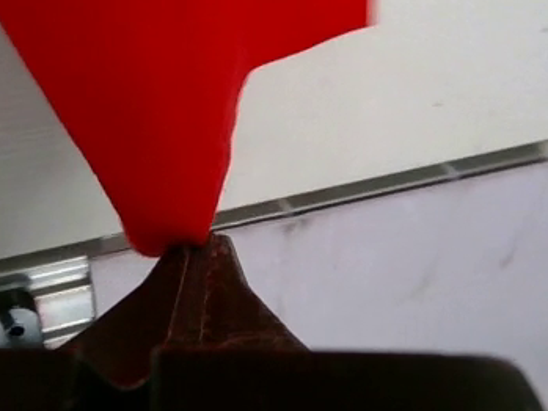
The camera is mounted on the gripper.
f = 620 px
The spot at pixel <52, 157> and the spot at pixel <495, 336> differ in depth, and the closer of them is the spot at pixel <52, 157>.
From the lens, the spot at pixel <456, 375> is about 3.5 centimeters away.
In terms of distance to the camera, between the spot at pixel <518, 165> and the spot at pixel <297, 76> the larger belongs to the spot at pixel <518, 165>.
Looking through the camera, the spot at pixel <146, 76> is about 18.1 centimeters away.
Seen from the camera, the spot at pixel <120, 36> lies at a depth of 17.7 centimeters.
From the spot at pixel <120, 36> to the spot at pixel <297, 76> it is 8.2 centimeters.
